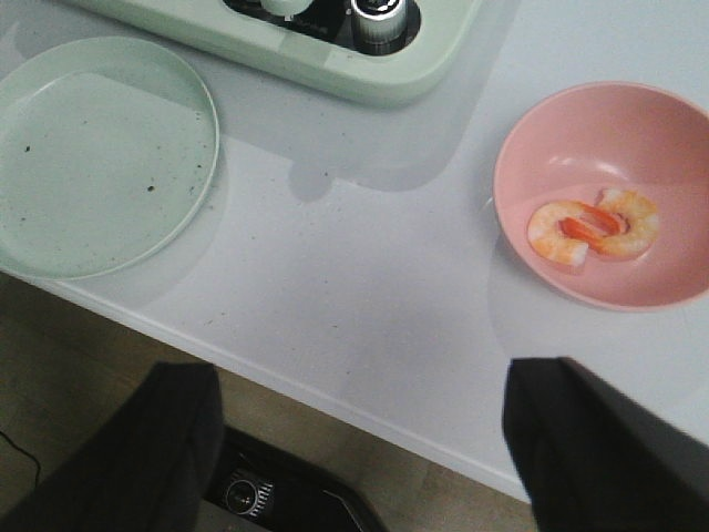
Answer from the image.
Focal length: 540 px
Figure out whether the spot at (x=137, y=381) or the spot at (x=362, y=70) is nearer the camera.
The spot at (x=362, y=70)
distance from the spot at (x=90, y=298) to the spot at (x=614, y=222) in inches? Roughly is fine.
Approximately 13in
How far off is the spot at (x=478, y=311) from whoever took this picture in inches? Roughly is fine.
Approximately 13in
From the camera's viewpoint, is the spot at (x=626, y=108) closer in than the spot at (x=143, y=395)? (yes/no)
No
Distance of the spot at (x=478, y=311) relative to the spot at (x=143, y=395) in inches? Roughly is fine.
Approximately 11in
what is distance of the spot at (x=614, y=222) to the camera
I need it in inches. Roughly is fine.
Approximately 13in
